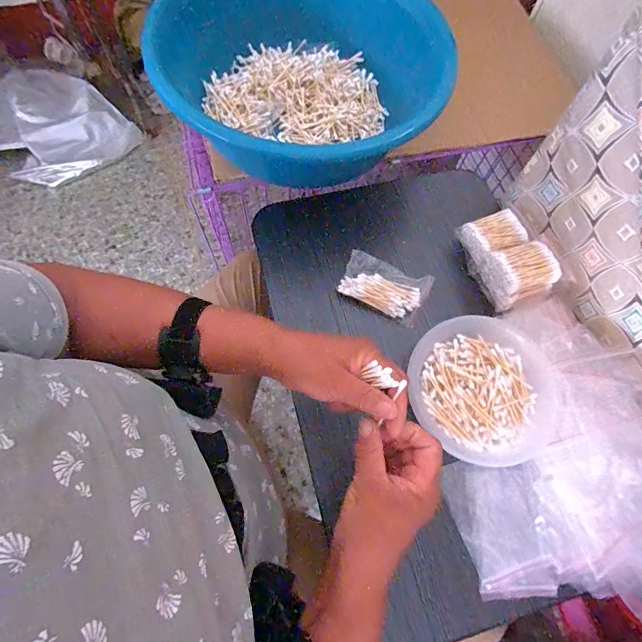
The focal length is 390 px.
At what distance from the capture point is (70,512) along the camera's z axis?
192 mm

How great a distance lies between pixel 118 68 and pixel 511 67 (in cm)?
116.1

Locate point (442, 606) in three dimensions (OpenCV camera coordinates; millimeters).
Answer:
(132, 311, 420)

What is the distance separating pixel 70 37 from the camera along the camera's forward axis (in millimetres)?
1127

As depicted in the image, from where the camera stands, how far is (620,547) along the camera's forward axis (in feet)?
1.353

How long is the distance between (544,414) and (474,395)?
0.086m

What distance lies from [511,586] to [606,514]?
0.127m

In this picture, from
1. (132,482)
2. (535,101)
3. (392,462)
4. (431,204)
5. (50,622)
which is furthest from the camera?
(535,101)

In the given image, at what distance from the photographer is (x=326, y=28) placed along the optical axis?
2.065ft

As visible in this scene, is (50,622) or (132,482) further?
(132,482)

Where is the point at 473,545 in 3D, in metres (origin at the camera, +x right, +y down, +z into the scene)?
(0.170, 0.251, 0.432)

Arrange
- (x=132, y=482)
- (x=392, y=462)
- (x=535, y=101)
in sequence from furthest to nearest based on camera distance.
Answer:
(x=535, y=101) > (x=392, y=462) > (x=132, y=482)

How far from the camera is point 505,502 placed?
442mm

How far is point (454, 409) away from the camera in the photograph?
0.445 metres

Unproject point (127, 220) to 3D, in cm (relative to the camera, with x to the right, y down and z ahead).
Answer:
(-55.9, -29.1, 111.9)

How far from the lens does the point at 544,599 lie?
414mm

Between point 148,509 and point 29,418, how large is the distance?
3.34 inches

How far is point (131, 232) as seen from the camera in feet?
3.657

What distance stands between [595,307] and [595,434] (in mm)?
169

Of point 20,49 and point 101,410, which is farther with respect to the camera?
point 20,49

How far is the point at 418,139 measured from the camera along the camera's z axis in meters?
0.902

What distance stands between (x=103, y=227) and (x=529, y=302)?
3.679 feet

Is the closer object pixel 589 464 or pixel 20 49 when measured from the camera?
pixel 589 464
